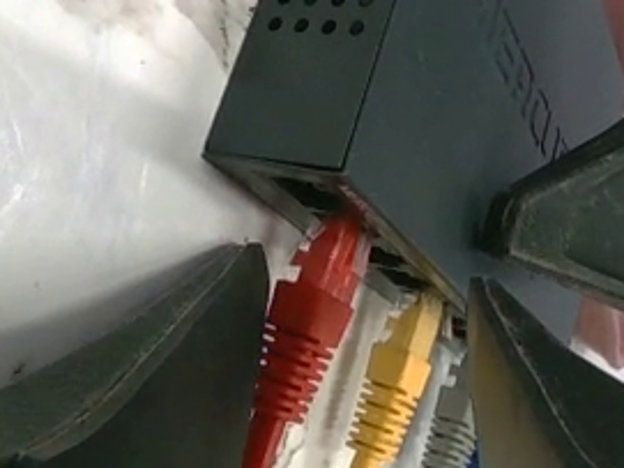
Is the point at (422, 420) or is the point at (369, 413) the farther one from the camera? Use a full sentence. Answer: Between the point at (422, 420) and the point at (369, 413), the one lying at greater depth is the point at (422, 420).
Need the closer of the point at (606, 100) and the point at (312, 157) to the camera. Use a full sentence. Answer: When the point at (606, 100) and the point at (312, 157) are compared by distance to the camera, the closer is the point at (312, 157).
Measure how far the point at (535, 79) and the point at (369, 413) are from each other. I need it in centimeters. Use a full sentence. Answer: The direct distance between the point at (535, 79) and the point at (369, 413) works out to 8.1 centimetres.
I need to know: is the point at (49, 169) over 8.1 centimetres from the camera? Write 1 for yes and 0 for no. Answer: 1
Based on this photo, what's the distance between the point at (153, 282) and the point at (422, 420)? I need it in centimeters. Use a full sentence. Answer: The point at (422, 420) lies at a distance from the point at (153, 282) of about 12.0 centimetres.
Give the 3D distance separating the point at (312, 157) and the point at (49, 169). I need it in centimeters. Use a full sentence. Answer: The distance of the point at (312, 157) from the point at (49, 169) is about 3.7 centimetres.
Is the point at (535, 79) at less than 40 centimetres from the camera? Write 1 for yes and 0 for no. Answer: 1
What distance separates the point at (153, 282) from the camera? I need it in centimeters. Use a full sentence. Answer: The point at (153, 282) appears at a camera distance of 13.5 centimetres.
